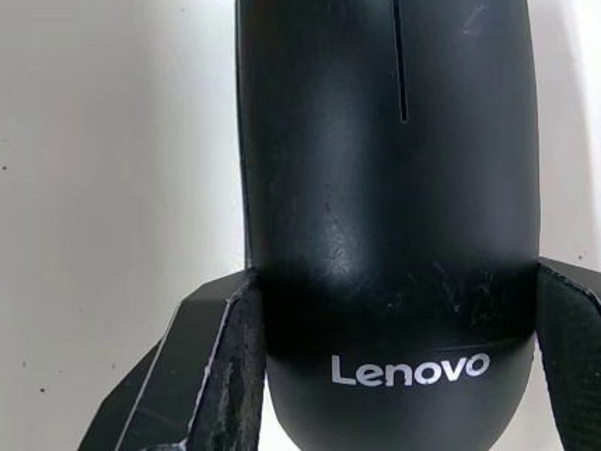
- distance from camera to the mouse cover at <388, 181>: 0.08 m
- farther of the point at <475, 73> and the point at <168, 195>: the point at <168, 195>
- range the point at <51, 398> to the mouse cover at <388, 181>: 0.09 m
- camera range to the point at <262, 6>: 0.09 m
